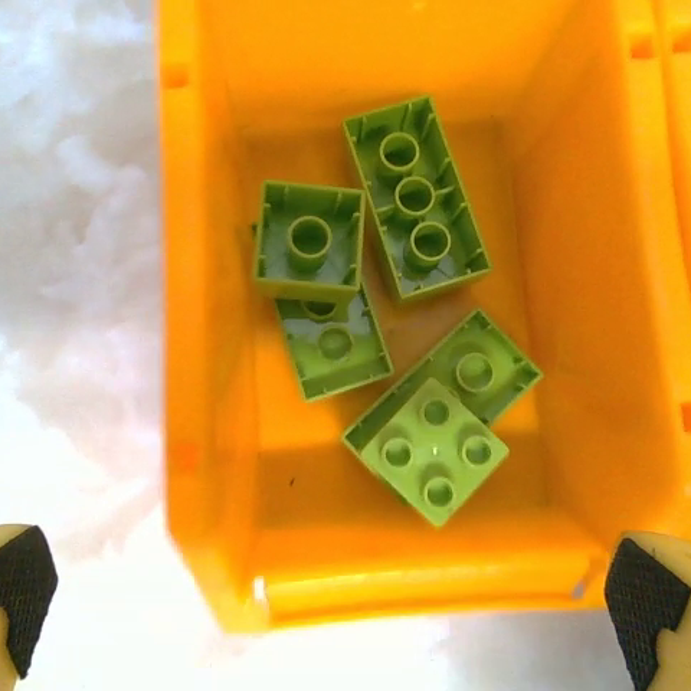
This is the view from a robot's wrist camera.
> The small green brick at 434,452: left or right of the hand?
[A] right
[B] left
A
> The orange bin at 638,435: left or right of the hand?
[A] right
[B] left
A
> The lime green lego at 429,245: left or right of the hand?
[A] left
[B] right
B
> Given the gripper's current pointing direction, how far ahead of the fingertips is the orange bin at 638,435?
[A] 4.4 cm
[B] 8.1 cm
A
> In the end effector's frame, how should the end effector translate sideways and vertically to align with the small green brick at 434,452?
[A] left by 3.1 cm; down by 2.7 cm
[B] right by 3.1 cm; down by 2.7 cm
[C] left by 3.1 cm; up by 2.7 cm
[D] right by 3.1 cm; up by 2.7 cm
B
